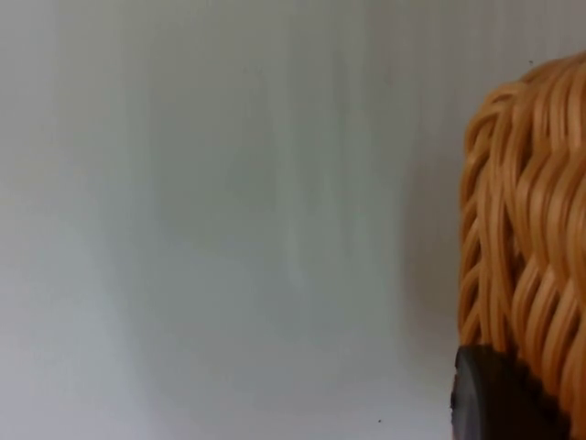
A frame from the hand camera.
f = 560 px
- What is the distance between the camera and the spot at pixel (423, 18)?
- 19.3 centimetres.
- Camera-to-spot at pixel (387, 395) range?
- 23.1 centimetres.
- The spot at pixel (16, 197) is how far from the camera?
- 15.7 centimetres.
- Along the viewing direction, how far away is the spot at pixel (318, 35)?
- 18.0 centimetres.
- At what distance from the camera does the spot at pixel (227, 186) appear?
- 18.1 centimetres.
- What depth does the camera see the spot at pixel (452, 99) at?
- 20.6 centimetres.
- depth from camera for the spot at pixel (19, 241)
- 16.1 centimetres.
